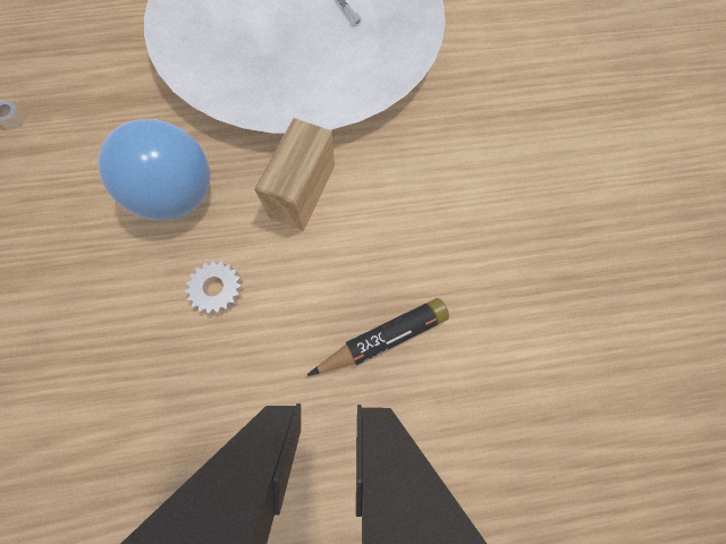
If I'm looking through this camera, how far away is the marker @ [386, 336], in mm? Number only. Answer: 203
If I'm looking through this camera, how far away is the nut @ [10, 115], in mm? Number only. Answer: 249
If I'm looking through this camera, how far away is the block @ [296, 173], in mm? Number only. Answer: 206
